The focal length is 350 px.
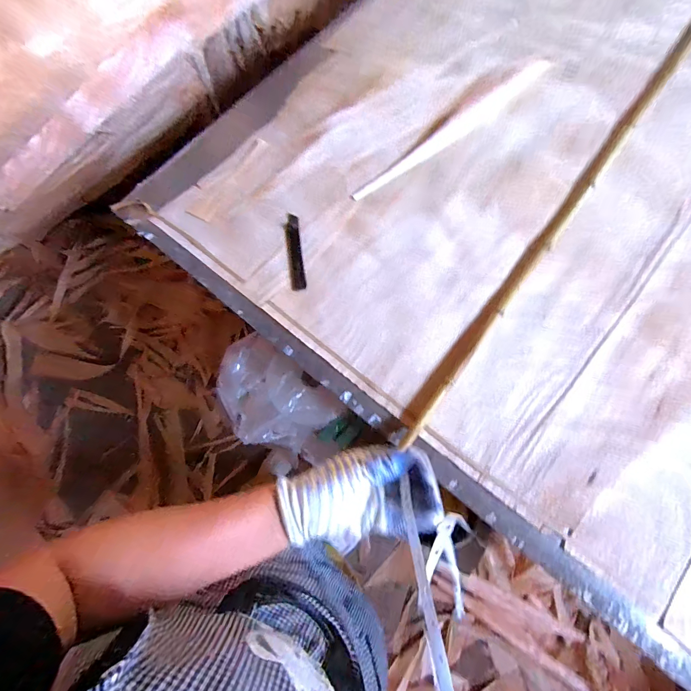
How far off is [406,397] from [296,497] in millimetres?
263

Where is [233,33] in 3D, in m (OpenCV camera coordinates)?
(-0.424, -1.180, 1.327)

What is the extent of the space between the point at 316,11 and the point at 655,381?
1793 millimetres

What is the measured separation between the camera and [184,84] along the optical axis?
4.337 feet

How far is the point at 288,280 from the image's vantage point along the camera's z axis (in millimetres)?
624

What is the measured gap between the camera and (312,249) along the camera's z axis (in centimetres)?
63.6

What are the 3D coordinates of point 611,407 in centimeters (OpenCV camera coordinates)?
(40.6, 9.4, 53.6)

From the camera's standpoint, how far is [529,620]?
1.10m

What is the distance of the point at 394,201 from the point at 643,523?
63.3cm

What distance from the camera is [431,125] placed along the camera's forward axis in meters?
0.73

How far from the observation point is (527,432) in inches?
20.72

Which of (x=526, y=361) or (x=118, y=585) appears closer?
(x=118, y=585)

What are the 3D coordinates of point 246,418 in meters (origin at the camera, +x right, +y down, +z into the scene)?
(-0.195, 0.144, 0.695)

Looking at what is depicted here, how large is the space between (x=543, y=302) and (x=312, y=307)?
387 millimetres

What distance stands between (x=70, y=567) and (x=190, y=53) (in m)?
1.62

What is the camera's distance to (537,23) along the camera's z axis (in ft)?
2.73

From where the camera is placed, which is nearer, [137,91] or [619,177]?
[619,177]

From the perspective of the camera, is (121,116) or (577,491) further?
(121,116)

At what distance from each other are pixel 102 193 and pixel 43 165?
23.1 cm

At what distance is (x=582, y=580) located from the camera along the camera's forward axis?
46.7 cm

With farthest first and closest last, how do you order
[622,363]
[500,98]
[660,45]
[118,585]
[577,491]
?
[660,45] > [500,98] > [622,363] > [577,491] > [118,585]

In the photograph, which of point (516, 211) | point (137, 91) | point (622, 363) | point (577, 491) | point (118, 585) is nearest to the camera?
point (118, 585)

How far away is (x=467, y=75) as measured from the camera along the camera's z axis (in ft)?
2.44
